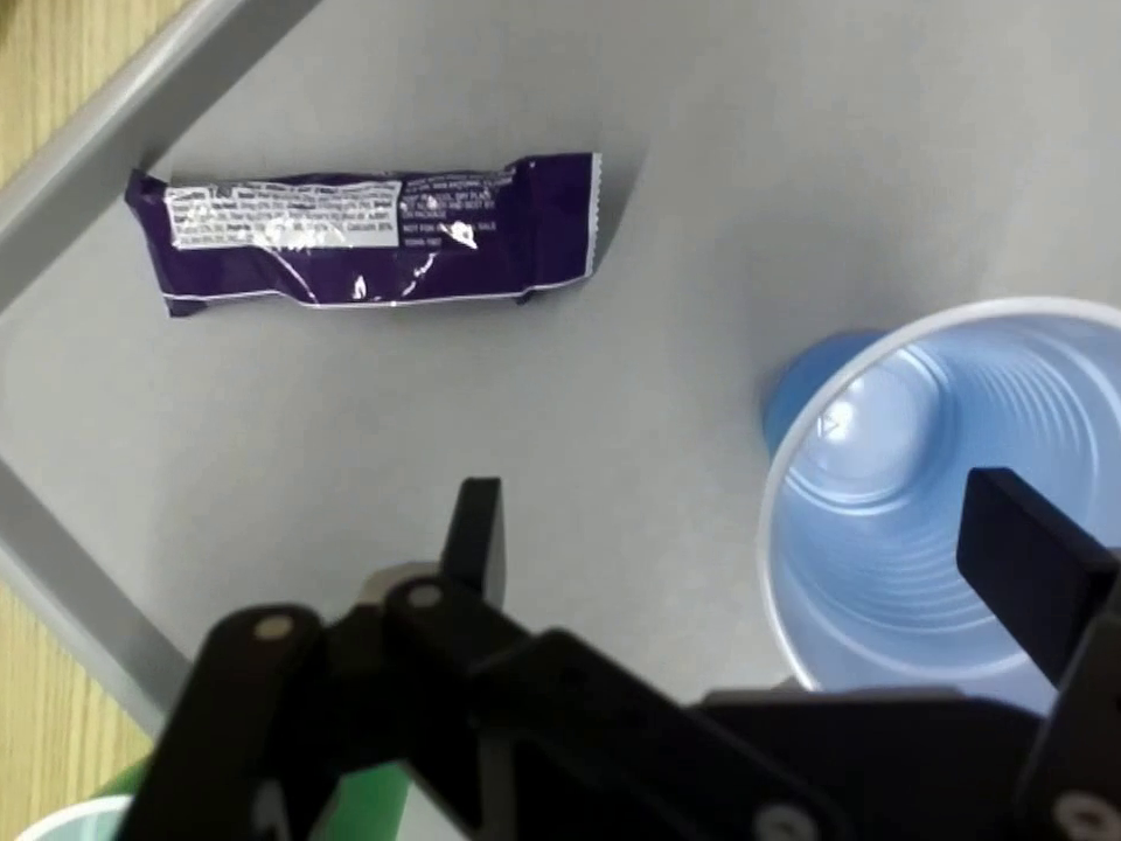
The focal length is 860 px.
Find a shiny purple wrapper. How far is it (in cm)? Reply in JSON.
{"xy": [460, 262], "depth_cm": 25.5}
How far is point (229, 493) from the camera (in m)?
0.297
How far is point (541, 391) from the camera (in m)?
0.282
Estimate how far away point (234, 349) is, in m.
0.286
